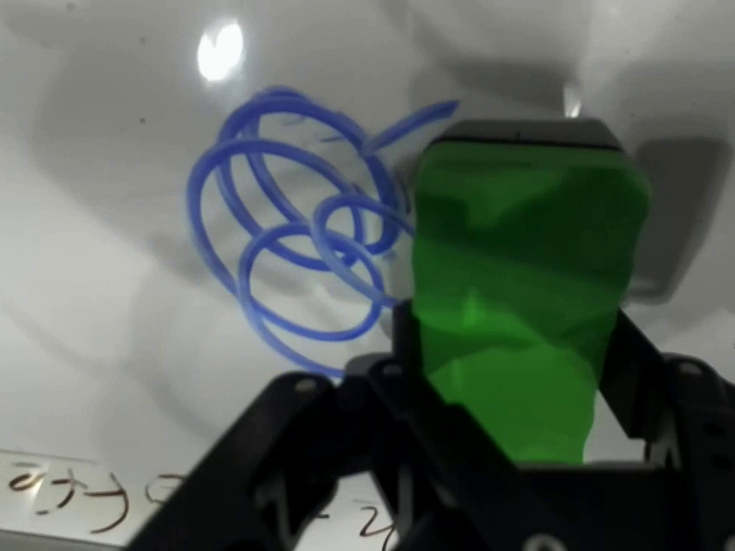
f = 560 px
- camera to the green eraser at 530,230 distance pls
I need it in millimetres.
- About 134 millimetres.
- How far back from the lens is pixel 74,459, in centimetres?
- It's 21.6 centimetres away.
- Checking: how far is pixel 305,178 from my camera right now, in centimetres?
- Roughly 15.4 centimetres.
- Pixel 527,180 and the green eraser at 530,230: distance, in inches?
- The distance is about 0.5 inches.
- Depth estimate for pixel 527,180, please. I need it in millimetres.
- Pixel 527,180 sits about 130 millimetres away.
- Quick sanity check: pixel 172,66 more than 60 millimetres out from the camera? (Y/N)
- Y
